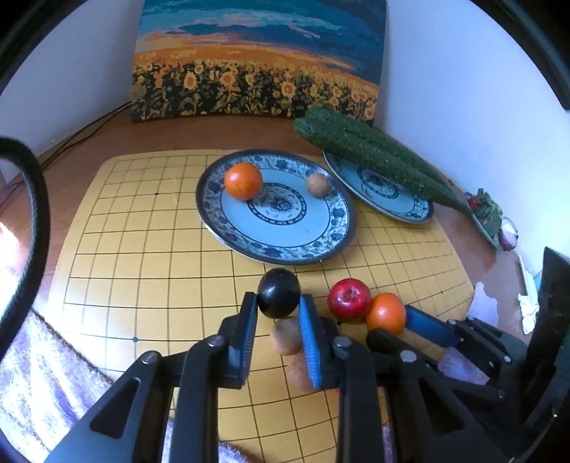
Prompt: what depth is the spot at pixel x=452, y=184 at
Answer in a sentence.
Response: That's 41.0 cm.

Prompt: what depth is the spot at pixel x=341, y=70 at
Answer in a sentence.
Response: That's 31.7 cm.

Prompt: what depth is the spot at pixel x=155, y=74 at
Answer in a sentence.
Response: That's 23.2 cm.

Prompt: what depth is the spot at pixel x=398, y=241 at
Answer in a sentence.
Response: That's 21.4 cm.

